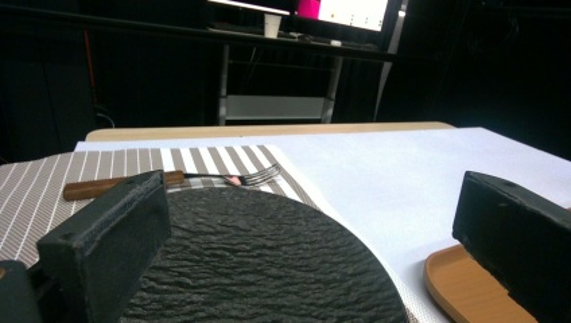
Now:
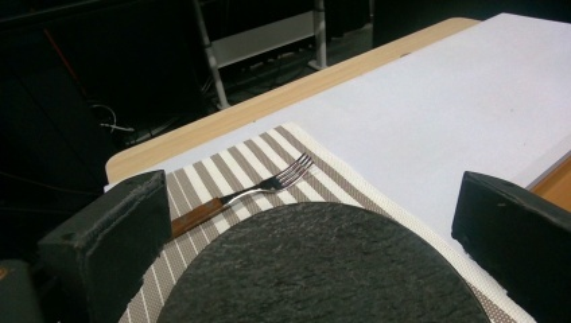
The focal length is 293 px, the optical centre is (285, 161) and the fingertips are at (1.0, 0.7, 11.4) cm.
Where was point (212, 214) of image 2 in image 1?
[170, 182]
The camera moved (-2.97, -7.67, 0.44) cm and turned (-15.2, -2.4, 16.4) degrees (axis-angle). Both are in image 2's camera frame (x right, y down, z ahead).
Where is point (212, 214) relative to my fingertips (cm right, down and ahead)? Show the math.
Same point in image 1: (170, 182)
Lens distortion: small
With the camera's turn undone = (170, 182) rotated by (15.2, 2.4, -16.4) degrees = (183, 135)
Parallax in y = 135 - 214 = -79 px
Pixels from centre = 135 - 161 = -26 px
Depth = (focal length · move down - pixels from centre · move ahead) / parallax = (293 · (-7.67) - (-26) · 0.44) / (-79) = (-2247.31 - (-11.44)) / (-79) = -2235.87 / (-79) = 28.3 cm
Right of the camera = (x - centre x) · depth / focal length = (212 - 285) · 28.3 / 293 = -7.1 cm
Down from the camera = (y - centre y) · depth / focal length = (214 - 161) · 28.3 / 293 = 5.1 cm
Offset = (right, down, depth) - fingertips = (-7.1, 5.1, 28.3) - (1.0, 0.7, 11.4) = (-8.1, 4.4, 16.9) cm
Between the fingers? no
